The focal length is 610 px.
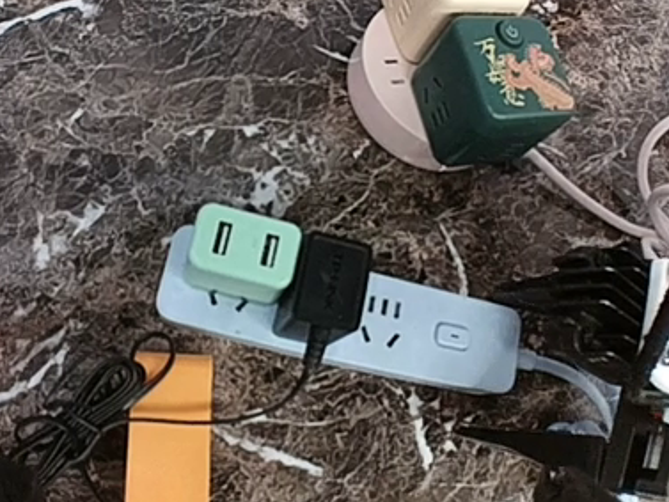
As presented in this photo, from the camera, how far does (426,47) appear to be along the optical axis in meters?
0.292

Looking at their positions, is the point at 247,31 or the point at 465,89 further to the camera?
the point at 247,31

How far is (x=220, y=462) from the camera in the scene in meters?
0.267

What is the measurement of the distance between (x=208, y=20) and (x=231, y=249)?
170mm

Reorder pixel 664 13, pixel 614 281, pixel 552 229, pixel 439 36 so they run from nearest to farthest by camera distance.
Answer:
pixel 614 281 < pixel 439 36 < pixel 552 229 < pixel 664 13

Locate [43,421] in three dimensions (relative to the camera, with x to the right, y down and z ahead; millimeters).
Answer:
(-130, 80, 248)

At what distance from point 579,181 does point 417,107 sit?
0.429 feet

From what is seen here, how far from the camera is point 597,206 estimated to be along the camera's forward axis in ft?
1.159

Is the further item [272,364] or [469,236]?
[469,236]

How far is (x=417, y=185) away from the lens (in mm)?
332

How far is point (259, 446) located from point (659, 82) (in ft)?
1.281

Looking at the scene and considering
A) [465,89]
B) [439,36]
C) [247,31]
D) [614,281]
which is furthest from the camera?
[247,31]

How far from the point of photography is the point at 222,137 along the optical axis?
1.012 feet

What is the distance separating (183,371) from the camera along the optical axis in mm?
226

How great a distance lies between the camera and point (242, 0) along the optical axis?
13.15 inches

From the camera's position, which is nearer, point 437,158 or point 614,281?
point 614,281

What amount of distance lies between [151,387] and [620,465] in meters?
0.183

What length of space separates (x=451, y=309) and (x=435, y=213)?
0.065 metres

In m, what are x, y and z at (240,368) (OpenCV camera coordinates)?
(-0.043, 0.055, 0.281)

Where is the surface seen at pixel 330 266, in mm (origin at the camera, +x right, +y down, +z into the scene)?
(-1, 6, 225)

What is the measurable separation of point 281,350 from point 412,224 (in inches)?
4.20

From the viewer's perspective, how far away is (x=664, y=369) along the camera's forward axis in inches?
6.53

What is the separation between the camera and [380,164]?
0.330m
